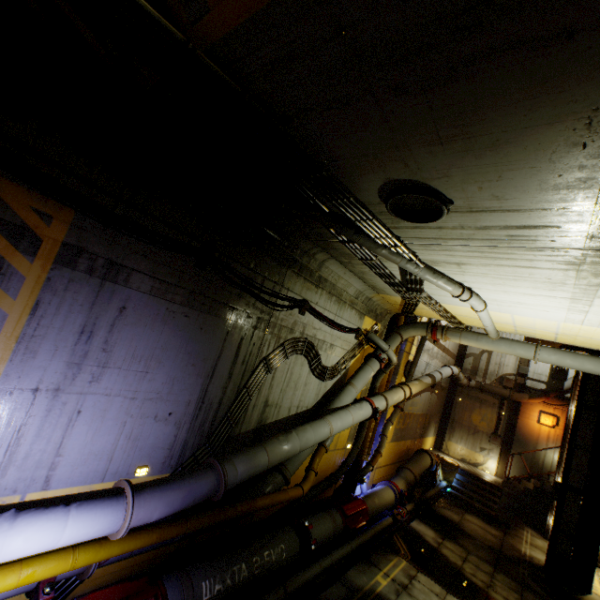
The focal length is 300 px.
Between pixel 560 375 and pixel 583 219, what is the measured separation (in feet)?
60.9

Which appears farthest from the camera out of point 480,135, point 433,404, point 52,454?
point 433,404

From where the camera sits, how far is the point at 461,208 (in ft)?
12.4

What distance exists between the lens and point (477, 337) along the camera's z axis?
9625 mm

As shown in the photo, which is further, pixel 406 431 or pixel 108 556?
pixel 406 431

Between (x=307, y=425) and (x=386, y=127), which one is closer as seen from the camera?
(x=386, y=127)

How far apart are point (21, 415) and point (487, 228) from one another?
6.47 meters

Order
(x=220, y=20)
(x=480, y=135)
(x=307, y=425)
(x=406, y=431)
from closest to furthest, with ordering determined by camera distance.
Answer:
(x=220, y=20) → (x=480, y=135) → (x=307, y=425) → (x=406, y=431)

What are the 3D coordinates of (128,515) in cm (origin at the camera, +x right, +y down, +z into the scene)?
(-209, 263, 366)

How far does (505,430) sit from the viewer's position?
1767 centimetres

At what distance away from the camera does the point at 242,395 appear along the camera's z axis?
634 cm

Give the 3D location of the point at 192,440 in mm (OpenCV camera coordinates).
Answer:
(-2036, 2659, 5691)

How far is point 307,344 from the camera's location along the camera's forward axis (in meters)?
7.72

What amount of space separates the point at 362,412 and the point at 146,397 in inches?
220

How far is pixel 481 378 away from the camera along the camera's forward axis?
19.2 meters

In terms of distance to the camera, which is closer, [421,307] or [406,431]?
[421,307]

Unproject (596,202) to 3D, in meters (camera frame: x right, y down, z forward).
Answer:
(2.95, -0.96, 2.98)

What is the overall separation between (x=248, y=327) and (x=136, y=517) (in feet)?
11.4

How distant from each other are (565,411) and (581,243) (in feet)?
59.8

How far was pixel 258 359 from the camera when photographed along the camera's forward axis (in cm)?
664

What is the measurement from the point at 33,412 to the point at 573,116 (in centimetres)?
634

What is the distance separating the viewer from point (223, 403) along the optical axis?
6.11 m

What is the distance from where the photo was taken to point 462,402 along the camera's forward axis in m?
19.4
